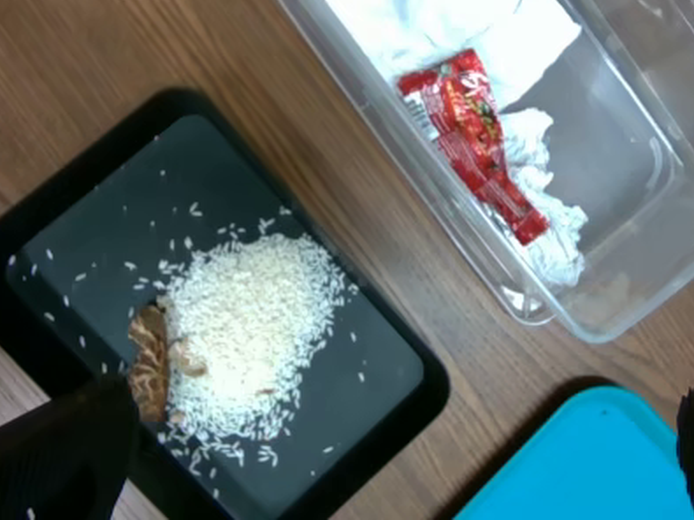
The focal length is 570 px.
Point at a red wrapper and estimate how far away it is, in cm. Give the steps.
Pixel: (447, 92)
Edges: (436, 67), (499, 214)
Size in pixels = sqrt((499 - 436)^2 + (214 - 67)^2) = 160 px
Real size: about 10.6 cm
Depth = focal length * real size / size in pixels = 570 * 10.6 / 160 = 37.8 cm
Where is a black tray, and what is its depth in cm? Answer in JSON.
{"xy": [169, 162], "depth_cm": 38.3}
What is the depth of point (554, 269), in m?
0.39
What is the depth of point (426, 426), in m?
0.40
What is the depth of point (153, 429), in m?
0.38
